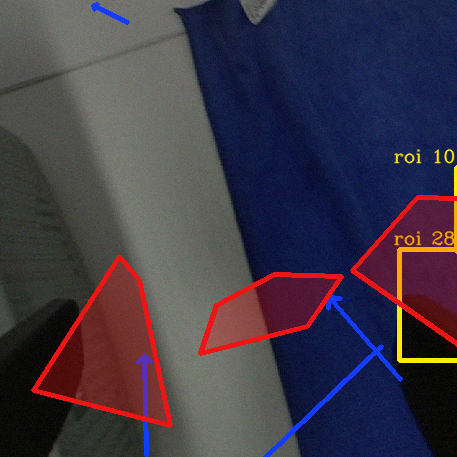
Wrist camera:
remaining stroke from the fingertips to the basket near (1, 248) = 106 mm
